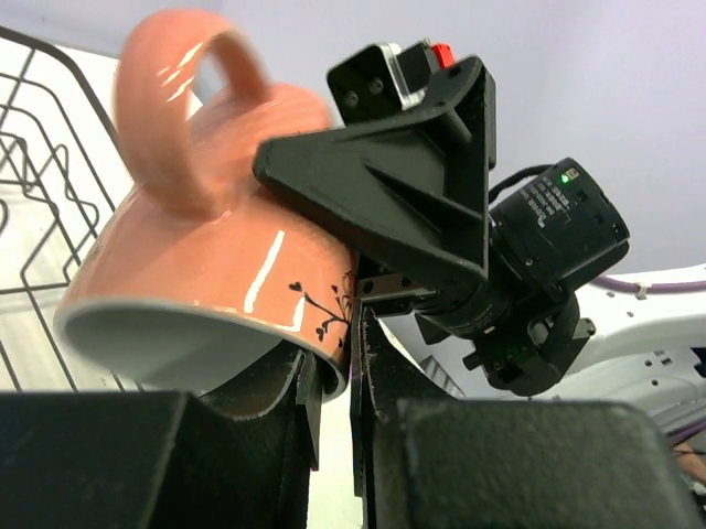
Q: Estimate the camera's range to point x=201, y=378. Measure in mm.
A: 157 mm
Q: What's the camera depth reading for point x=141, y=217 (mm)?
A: 118 mm
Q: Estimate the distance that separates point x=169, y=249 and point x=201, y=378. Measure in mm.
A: 66 mm
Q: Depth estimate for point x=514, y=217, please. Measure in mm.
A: 234 mm
